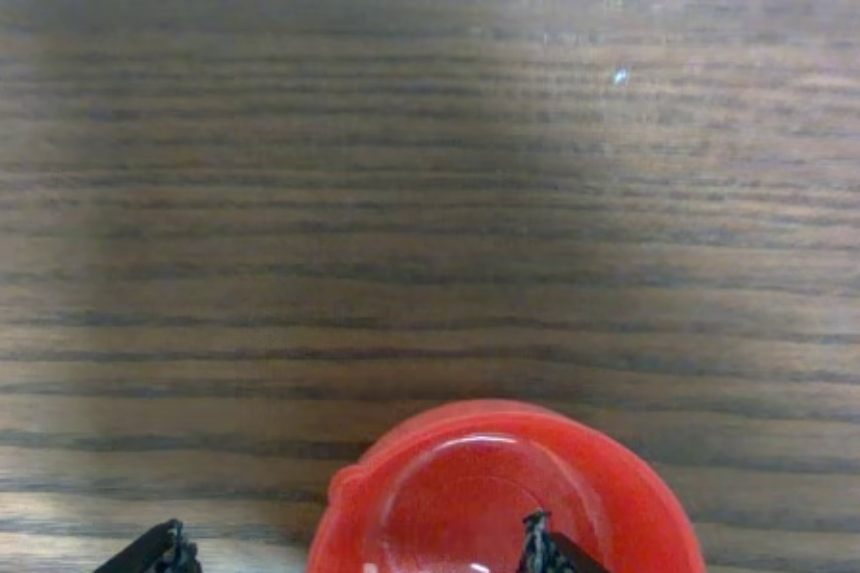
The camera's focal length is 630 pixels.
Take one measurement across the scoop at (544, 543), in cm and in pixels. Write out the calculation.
True span ≈ 6.3 cm
Edge pixels: (313, 548), (698, 541)
Apparent span = √((698 − 313)² + (548 − 541)²) = 385 px
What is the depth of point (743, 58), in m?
0.138
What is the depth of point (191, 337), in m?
0.133
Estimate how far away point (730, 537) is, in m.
0.135
